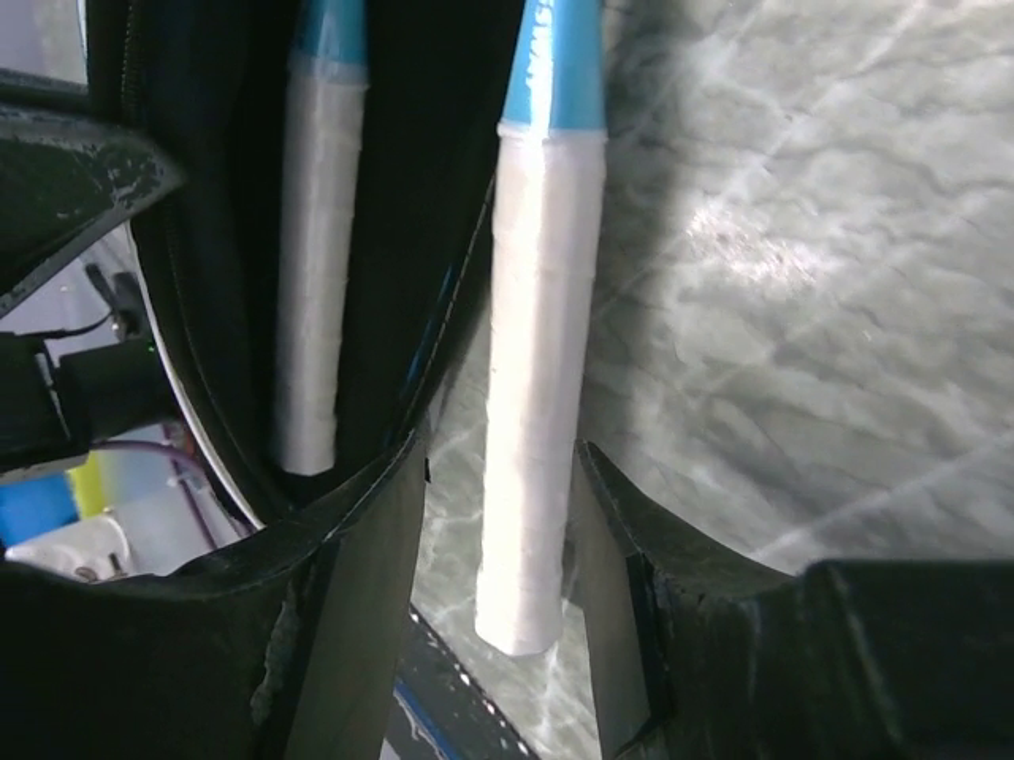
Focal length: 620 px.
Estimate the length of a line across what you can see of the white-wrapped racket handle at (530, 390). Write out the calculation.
Physical span ~ 2.4 cm
Opposite edges: (489, 387), (579, 395)
Span in pixels = sqrt((579 - 489)**2 + (395 - 387)**2) = 90 px
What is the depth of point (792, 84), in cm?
12.7
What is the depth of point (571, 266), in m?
0.15
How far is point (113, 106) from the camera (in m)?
0.14
